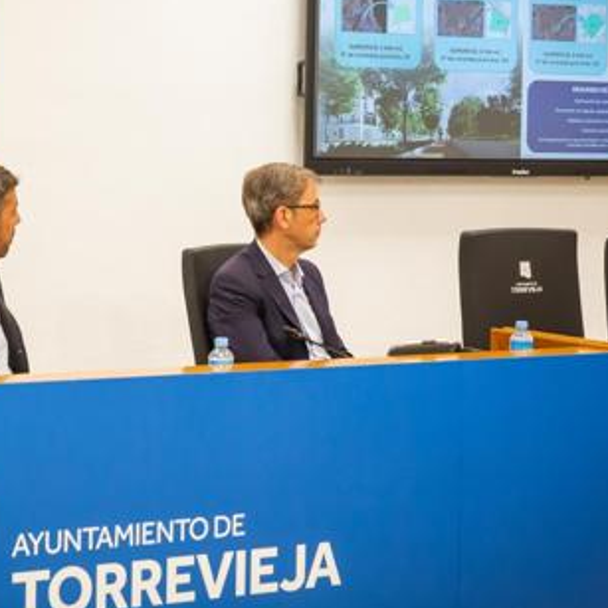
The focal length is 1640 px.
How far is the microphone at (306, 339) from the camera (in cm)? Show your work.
Edges: (284, 331), (352, 354)
Real size parallel to the image plane ≈ 18.3 cm
Apparent size = √((352 - 284)² + (354 - 331)²) = 72 px
Distance = focal length × real size / apparent size = 1640 × 18.3 / 72 = 416.8 cm
